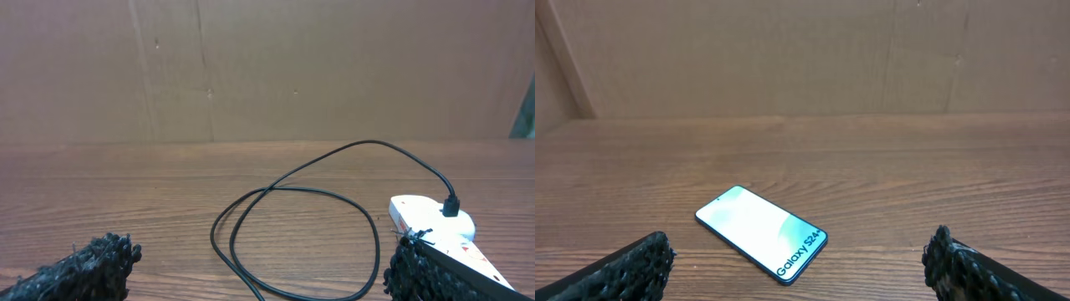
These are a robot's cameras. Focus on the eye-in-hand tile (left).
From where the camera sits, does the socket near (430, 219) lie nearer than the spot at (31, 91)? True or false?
true
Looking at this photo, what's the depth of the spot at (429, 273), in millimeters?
Estimated at 77 mm.
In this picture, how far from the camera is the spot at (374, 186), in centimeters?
Somewhere near 44.3 cm.
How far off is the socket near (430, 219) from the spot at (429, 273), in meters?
My estimate is 0.248 m.
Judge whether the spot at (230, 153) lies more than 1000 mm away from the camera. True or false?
false
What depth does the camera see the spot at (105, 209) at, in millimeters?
Maybe 424 mm.
